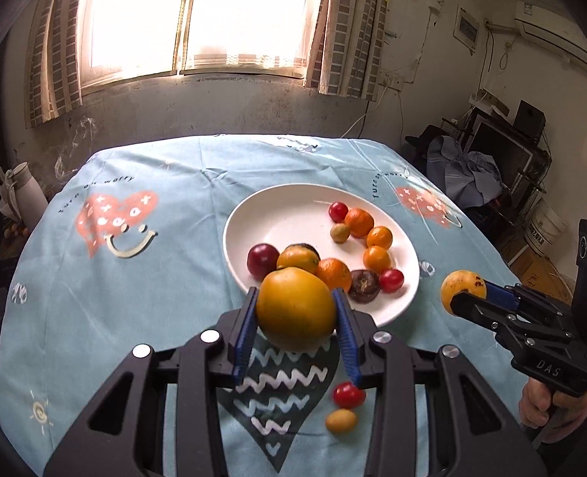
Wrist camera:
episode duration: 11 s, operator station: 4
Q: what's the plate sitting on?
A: a table with a light blue cloth
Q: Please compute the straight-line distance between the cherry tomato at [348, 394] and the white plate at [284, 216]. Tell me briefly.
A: My estimate is 10.0 inches.
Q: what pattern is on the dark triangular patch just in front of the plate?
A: pale zigzag lines
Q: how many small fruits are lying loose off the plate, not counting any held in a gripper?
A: There are two.
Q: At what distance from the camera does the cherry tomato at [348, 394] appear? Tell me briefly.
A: 6.6 inches or so.
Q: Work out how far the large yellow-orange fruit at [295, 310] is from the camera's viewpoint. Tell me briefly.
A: I'd say 3.7 inches.
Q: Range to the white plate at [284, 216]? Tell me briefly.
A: About 13.7 inches from the camera.
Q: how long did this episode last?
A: 11 s
